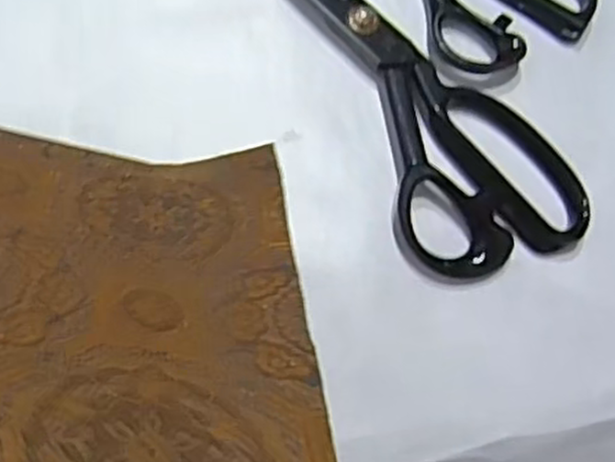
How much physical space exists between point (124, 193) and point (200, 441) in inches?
3.91

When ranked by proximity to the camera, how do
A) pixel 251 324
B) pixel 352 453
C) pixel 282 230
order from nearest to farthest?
pixel 251 324 < pixel 282 230 < pixel 352 453

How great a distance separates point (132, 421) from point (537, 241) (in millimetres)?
229

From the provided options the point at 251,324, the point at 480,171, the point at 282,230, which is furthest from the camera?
the point at 480,171

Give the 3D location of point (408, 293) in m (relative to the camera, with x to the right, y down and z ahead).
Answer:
(0.043, 0.026, 0.332)

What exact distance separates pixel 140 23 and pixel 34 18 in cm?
5.3

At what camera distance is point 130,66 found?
348 millimetres

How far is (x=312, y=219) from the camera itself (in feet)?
1.091

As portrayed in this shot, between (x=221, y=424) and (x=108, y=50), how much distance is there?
238mm

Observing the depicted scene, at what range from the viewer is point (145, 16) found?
1.167ft

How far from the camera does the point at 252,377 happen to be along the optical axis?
7.11 inches

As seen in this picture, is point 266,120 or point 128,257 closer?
point 128,257

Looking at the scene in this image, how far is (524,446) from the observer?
0.327 meters

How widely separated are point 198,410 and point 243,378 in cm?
1.5

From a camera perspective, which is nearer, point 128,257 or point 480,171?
point 128,257

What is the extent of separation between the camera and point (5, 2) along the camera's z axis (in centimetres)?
34.6

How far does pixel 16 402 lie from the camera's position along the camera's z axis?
0.152m

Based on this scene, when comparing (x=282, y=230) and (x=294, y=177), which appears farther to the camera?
(x=294, y=177)

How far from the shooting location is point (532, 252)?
0.341m

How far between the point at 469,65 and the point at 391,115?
5.1cm

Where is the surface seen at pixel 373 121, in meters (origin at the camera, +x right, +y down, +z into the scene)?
(0.030, -0.052, 0.350)

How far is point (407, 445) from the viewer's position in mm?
318

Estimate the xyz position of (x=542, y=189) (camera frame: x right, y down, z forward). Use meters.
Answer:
(0.106, -0.020, 0.350)
